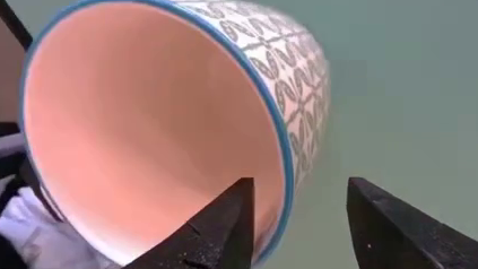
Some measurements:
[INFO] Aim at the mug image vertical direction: Up.
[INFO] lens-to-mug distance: 13.0 centimeters.
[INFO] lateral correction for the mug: Left.
